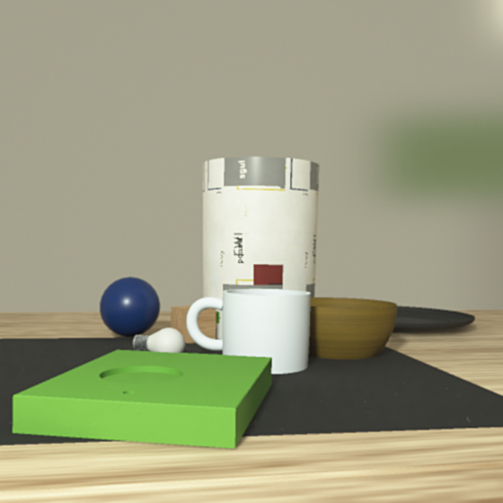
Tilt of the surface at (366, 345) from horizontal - 63 deg
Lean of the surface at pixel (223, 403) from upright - 89 deg
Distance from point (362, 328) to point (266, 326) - 4.2 inches
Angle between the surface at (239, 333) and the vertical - 1 deg
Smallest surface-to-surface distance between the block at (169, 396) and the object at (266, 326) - 1.4 inches
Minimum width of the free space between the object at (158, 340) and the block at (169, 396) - 2.3 inches
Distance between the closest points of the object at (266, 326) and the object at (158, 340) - 0.3 inches
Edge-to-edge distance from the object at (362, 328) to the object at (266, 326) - 0.4 inches
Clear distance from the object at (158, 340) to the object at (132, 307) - 3.8 inches
